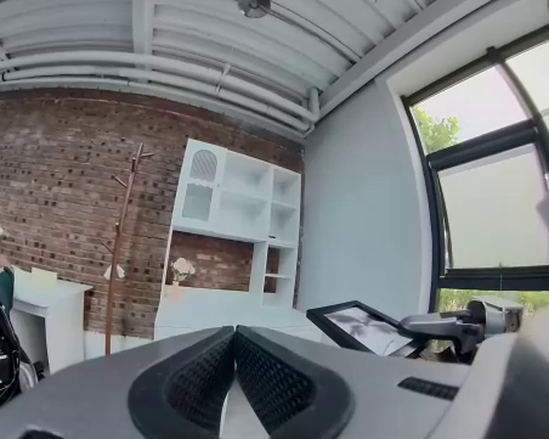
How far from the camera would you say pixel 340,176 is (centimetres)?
Approximately 173.8 cm
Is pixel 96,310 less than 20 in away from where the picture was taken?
No
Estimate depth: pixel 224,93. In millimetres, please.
Approximately 1463 mm
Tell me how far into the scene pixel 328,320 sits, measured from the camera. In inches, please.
Approximately 9.9 in
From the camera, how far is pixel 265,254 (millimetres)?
Approximately 1375 mm
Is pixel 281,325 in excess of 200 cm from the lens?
No
